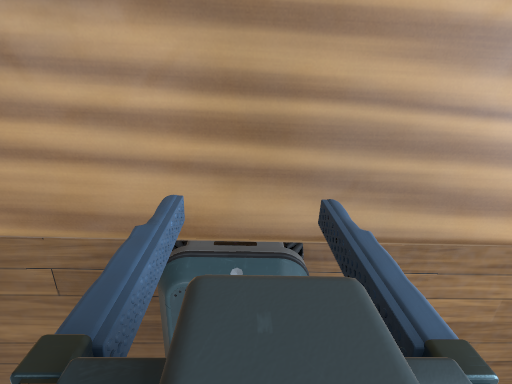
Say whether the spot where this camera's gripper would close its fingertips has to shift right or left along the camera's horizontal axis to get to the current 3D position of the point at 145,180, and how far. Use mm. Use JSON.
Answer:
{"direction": "left", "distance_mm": 82}

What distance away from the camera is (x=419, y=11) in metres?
0.176

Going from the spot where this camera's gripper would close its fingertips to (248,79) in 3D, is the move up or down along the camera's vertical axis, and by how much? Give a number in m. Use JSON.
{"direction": "up", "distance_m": 0.086}

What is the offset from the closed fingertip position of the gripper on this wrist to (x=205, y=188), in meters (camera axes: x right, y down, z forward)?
(-0.037, -0.013, 0.047)

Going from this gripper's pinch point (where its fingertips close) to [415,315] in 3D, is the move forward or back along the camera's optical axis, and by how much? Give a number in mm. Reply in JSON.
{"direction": "back", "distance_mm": 85}

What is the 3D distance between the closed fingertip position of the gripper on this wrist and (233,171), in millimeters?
52

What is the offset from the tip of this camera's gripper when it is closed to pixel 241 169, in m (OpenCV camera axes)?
(-0.009, -0.028, 0.042)

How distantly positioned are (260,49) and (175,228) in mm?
125

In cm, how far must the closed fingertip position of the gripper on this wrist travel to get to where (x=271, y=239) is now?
7.6

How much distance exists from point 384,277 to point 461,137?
167 millimetres

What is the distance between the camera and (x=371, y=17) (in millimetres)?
176

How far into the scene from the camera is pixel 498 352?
4.373ft

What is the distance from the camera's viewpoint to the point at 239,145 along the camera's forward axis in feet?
0.668

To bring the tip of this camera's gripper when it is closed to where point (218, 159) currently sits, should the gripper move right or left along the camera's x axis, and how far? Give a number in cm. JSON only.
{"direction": "left", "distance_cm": 2.6}

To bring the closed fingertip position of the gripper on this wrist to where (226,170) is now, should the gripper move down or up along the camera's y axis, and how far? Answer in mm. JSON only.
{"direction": "up", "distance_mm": 27}

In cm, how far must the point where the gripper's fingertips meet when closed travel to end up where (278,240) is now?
8.0

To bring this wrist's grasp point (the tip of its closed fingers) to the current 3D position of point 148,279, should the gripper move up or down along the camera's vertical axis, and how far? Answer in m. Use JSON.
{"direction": "down", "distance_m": 0.021}

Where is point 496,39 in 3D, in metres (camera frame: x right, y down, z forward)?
(0.158, -0.100, 0.183)

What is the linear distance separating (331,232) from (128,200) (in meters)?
0.156

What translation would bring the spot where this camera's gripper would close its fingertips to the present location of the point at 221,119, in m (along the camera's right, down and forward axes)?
(-0.022, -0.062, 0.028)
